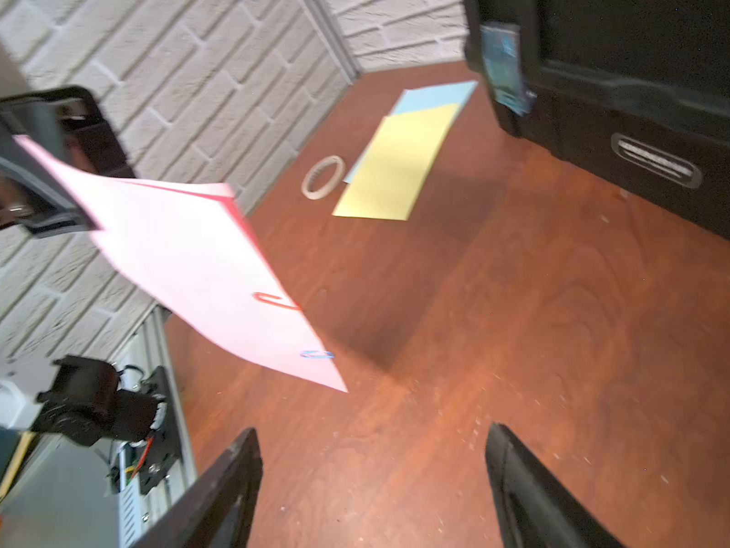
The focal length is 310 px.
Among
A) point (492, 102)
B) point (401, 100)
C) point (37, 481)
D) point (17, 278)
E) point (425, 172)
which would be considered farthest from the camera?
point (37, 481)

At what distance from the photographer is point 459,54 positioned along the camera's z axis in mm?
528

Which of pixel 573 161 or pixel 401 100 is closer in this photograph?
pixel 573 161

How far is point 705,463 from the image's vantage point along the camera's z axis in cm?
16.7

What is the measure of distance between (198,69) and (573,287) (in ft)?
2.448

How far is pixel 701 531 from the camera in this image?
159 millimetres

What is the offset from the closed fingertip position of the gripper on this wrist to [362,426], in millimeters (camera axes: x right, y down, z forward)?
(-6, 86, 199)

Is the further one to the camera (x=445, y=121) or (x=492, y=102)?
(x=445, y=121)

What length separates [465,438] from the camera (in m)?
0.241

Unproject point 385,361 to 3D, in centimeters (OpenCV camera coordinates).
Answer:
(2.1, 8.2, 31.1)

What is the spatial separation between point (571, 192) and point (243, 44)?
27.85 inches

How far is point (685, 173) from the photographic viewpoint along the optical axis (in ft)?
0.639

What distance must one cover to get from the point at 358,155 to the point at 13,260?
2.056ft

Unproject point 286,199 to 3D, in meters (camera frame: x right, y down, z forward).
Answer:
(-0.149, -0.132, 0.588)

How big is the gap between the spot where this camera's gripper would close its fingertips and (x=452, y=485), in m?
0.179

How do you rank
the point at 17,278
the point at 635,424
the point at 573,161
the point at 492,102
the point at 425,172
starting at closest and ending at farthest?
the point at 635,424, the point at 573,161, the point at 492,102, the point at 425,172, the point at 17,278

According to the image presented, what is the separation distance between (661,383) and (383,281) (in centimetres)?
24.6

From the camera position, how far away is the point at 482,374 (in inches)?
10.01

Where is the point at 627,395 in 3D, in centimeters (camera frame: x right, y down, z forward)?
(17.3, 7.4, 19.7)

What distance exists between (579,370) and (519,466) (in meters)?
0.186

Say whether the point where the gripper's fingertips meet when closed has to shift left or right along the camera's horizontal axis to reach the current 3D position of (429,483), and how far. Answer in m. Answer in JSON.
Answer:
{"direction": "right", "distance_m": 0.046}

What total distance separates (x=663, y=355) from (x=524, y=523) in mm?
196

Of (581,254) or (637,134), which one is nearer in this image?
(637,134)

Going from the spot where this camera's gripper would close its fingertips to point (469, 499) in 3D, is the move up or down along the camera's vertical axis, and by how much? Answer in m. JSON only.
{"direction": "down", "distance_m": 0.102}

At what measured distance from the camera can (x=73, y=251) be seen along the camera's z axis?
1.981 ft

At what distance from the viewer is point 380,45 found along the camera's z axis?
0.650 m

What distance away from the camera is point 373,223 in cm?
41.5
